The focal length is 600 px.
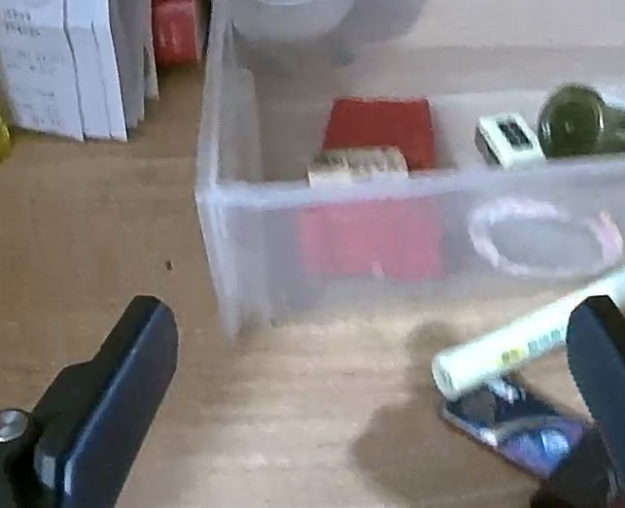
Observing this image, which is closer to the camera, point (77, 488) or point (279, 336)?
point (77, 488)

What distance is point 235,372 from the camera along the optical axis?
0.222 meters

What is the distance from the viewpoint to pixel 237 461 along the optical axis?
19.8 centimetres

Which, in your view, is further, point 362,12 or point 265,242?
point 362,12

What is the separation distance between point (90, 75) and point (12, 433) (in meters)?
0.240

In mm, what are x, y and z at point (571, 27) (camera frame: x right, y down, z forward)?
(152, -131, 310)

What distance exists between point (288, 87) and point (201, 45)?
62 millimetres

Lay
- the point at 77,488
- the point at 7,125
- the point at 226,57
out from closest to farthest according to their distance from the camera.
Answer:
the point at 77,488, the point at 226,57, the point at 7,125

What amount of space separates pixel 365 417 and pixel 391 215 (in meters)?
0.076

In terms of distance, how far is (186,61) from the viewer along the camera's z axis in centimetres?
33.5

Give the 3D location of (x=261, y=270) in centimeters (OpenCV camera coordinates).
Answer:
(-1.7, 0.6, 20.1)

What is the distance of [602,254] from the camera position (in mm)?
227

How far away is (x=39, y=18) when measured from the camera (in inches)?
10.03

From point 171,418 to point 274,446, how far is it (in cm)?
3.9

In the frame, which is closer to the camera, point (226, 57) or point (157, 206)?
point (226, 57)

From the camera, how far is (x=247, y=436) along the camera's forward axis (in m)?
0.205

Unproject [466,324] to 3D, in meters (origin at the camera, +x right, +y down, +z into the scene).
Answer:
(0.061, 0.030, 0.235)

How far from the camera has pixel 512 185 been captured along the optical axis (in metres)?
0.183

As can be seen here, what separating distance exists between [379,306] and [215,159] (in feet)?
0.297

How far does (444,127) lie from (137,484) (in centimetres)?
23.6

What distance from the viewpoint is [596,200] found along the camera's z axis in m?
0.198

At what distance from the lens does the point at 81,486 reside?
7.5 cm

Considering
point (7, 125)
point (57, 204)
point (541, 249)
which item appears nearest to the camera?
point (541, 249)
